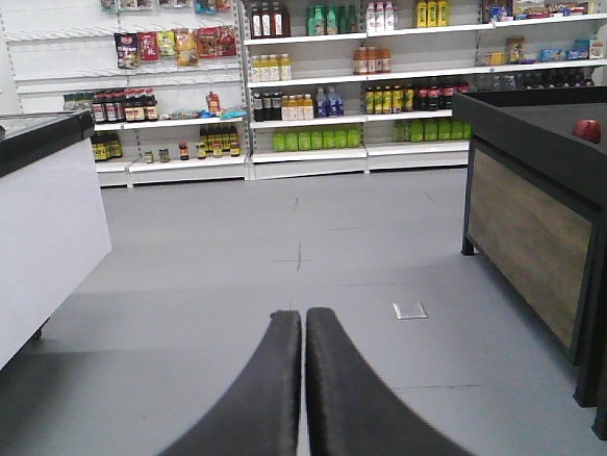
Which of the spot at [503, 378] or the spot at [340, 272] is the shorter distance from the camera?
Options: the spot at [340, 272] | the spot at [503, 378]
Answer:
the spot at [503, 378]
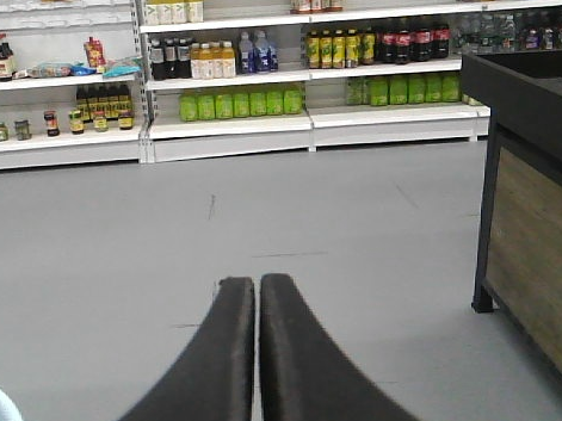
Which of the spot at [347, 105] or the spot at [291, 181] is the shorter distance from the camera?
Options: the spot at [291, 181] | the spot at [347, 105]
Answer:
the spot at [291, 181]
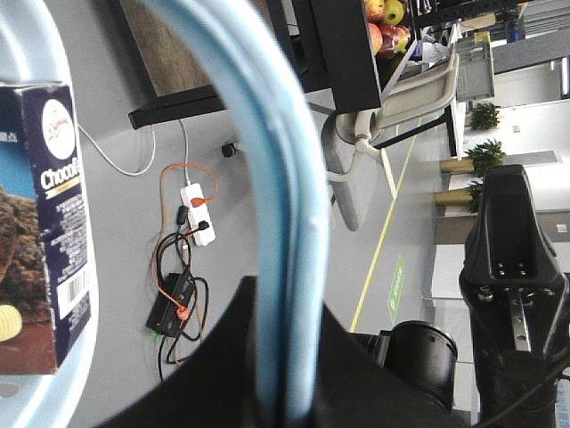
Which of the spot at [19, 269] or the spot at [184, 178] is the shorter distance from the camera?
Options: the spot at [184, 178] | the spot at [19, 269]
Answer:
the spot at [19, 269]
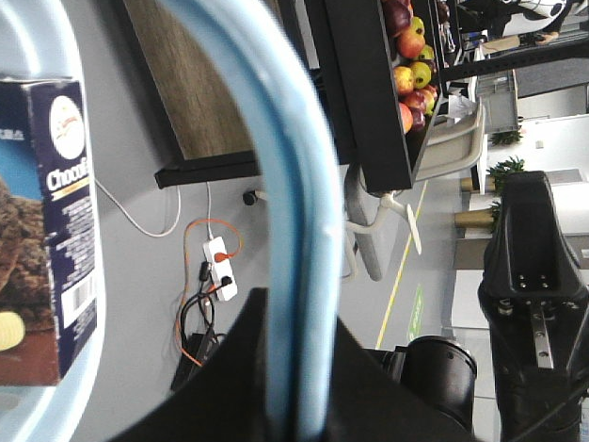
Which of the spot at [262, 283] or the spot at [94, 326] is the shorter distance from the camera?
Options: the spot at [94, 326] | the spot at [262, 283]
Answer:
the spot at [94, 326]
